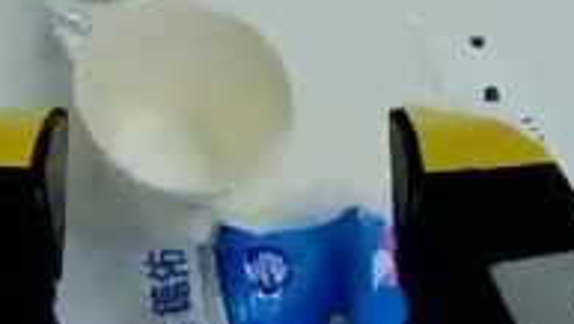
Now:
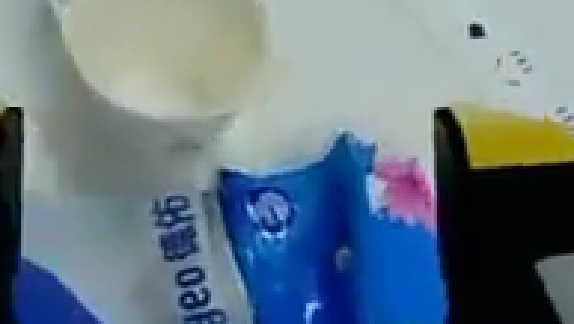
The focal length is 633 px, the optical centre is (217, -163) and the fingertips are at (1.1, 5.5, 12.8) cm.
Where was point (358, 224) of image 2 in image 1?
[357, 293]
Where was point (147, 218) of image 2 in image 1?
[140, 269]
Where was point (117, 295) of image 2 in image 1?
out of view
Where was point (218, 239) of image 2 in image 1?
[211, 294]
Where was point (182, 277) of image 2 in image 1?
out of view
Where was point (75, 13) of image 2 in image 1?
[88, 55]
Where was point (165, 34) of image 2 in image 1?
[179, 82]
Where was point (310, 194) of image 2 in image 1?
[310, 256]
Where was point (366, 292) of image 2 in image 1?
out of view
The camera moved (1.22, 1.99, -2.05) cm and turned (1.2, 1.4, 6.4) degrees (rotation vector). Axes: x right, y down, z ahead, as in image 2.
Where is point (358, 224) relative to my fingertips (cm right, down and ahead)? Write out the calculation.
Match in image 1: (357, 293)
Lens distortion: too large to triangulate
Depth ≈ 19.4 cm
Right of the camera ≈ 5.1 cm
Down from the camera ≈ 14.0 cm
From the fingertips = (right, down, depth) − fingertips = (5.1, 14.0, 19.4) − (1.1, 5.5, 12.8) = (4.0, 8.5, 6.6) cm
Is that point where the fingertips would close? no
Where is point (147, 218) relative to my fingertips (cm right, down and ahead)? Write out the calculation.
Match in image 1: (140, 269)
Lens distortion: too large to triangulate
Depth ≈ 21.8 cm
Right of the camera ≈ -2.8 cm
Down from the camera ≈ 15.2 cm
From the fingertips = (right, down, depth) − fingertips = (-2.8, 15.2, 21.8) − (1.1, 5.5, 12.8) = (-3.9, 9.7, 9.0) cm
Is that point where the fingertips would close? no
